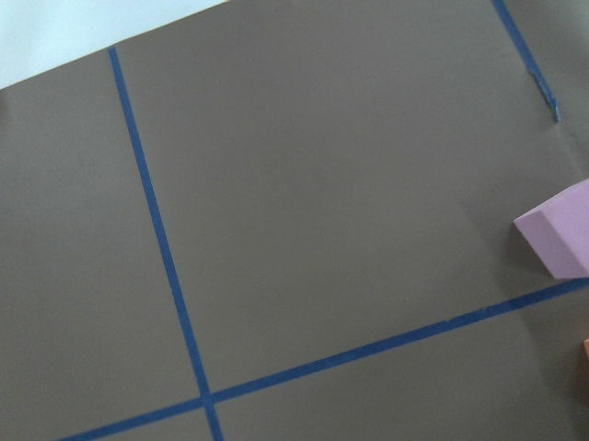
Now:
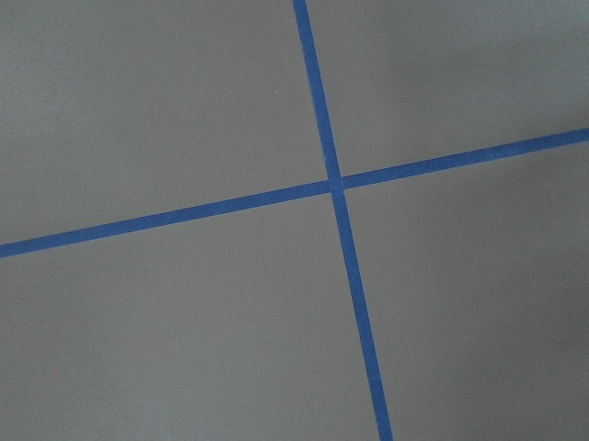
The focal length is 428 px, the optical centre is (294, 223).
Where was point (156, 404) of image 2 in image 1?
out of view
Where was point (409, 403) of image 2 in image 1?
out of view
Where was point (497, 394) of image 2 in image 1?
out of view
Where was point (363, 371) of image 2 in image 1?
out of view
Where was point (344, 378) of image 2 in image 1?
out of view
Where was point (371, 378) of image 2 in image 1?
out of view
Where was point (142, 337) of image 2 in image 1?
out of view
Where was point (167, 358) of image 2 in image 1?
out of view
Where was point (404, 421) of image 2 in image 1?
out of view
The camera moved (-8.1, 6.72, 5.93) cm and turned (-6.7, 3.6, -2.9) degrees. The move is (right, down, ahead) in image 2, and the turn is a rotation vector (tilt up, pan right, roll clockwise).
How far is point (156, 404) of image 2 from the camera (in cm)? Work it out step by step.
Match in image 1: out of view, so can't triangulate
Depth ≈ 33.2 cm
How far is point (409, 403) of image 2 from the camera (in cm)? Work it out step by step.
Match in image 1: out of view, so can't triangulate
Depth ≈ 32.6 cm
